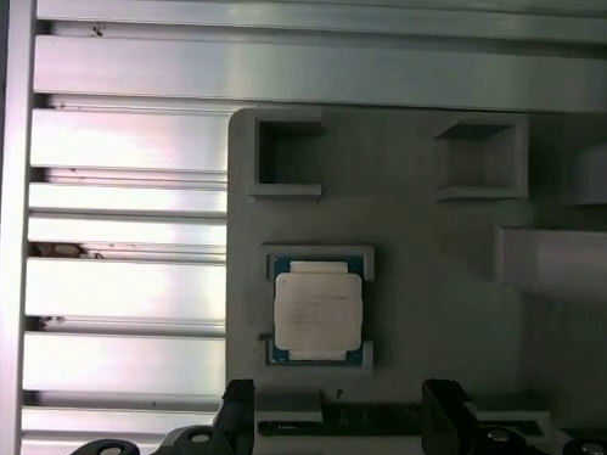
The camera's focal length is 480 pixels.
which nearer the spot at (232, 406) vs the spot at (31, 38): The spot at (232, 406).
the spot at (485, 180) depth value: 9.6 inches.
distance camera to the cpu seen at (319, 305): 9.3 inches.
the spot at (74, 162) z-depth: 10.1 inches.
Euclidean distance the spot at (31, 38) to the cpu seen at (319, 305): 8.2 inches.
